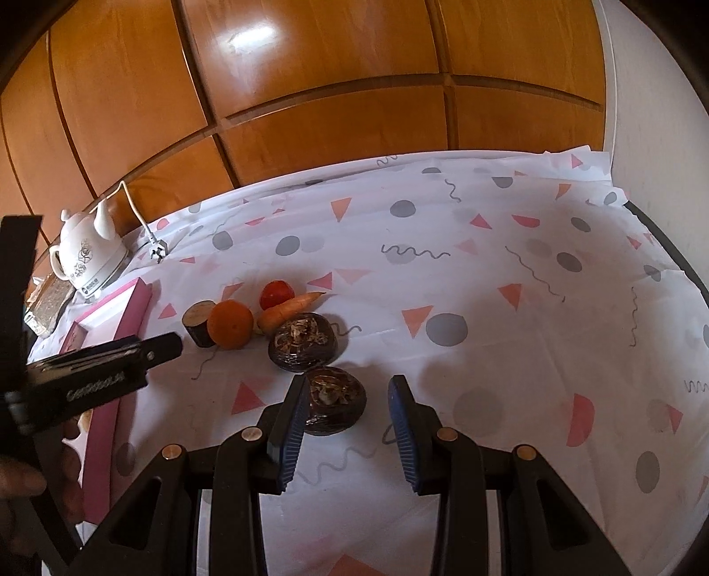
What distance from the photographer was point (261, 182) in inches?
15.93

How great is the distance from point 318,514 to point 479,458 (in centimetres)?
9.8

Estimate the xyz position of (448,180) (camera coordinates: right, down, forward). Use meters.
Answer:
(0.116, -0.150, 0.275)

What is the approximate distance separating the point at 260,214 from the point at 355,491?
1.206ft

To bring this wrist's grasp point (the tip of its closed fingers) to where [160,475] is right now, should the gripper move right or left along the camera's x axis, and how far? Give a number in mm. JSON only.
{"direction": "left", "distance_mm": 54}

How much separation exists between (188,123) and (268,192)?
0.205 m

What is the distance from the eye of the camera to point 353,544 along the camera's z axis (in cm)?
9.8

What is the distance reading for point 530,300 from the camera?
7.19 inches

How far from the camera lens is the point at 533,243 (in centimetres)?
22.8

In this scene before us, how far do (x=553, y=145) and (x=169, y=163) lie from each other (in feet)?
2.360

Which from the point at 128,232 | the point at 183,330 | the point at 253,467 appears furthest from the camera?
the point at 128,232

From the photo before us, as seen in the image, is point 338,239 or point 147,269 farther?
point 147,269

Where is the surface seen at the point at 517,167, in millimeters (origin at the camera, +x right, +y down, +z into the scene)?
(276, -231, 336)

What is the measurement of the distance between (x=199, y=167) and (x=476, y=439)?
0.542 m

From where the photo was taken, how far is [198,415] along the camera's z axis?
0.549 ft

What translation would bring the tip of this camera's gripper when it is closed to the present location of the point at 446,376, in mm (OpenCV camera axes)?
(60, 5, 29)

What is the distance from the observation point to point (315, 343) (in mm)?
175

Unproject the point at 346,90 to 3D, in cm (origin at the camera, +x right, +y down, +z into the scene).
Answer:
(-0.2, -33.2, 31.4)

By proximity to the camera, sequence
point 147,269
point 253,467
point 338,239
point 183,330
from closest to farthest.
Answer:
point 253,467 → point 183,330 → point 338,239 → point 147,269

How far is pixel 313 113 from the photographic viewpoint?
0.342 m

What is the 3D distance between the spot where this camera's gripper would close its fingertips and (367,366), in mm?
48

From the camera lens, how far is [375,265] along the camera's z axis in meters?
0.248

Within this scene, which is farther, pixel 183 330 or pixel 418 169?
pixel 418 169

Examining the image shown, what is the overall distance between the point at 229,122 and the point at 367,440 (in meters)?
0.480

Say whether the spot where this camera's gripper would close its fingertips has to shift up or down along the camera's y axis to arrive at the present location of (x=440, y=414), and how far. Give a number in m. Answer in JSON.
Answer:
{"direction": "down", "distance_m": 0.024}

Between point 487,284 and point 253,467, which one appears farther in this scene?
point 487,284

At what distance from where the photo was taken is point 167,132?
327 mm
